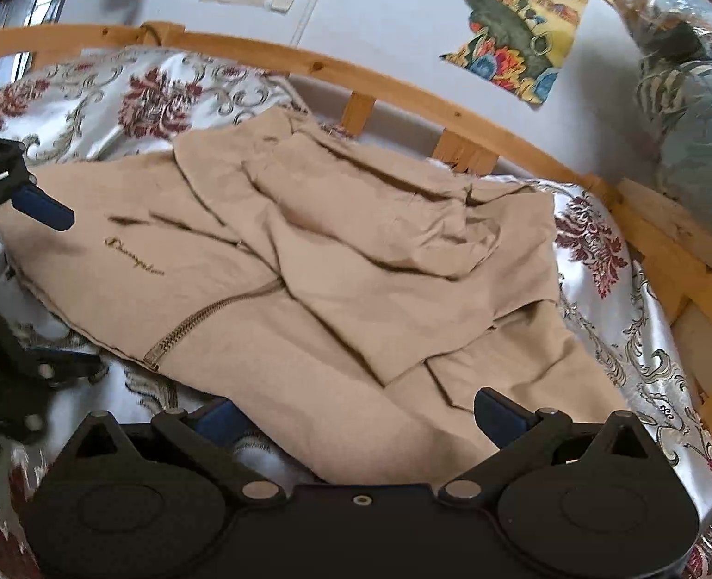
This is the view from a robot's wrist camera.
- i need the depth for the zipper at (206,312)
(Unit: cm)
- The depth is 19.6 centimeters.
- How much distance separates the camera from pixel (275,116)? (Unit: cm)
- It's about 51.7 centimeters away.
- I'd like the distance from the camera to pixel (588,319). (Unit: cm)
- 34.9 centimeters, roughly.
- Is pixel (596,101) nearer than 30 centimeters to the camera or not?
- No
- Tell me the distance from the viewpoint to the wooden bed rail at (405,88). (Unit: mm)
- Somewhere near 573 millimeters.
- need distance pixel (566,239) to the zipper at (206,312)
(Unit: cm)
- It's about 44.7 centimeters.
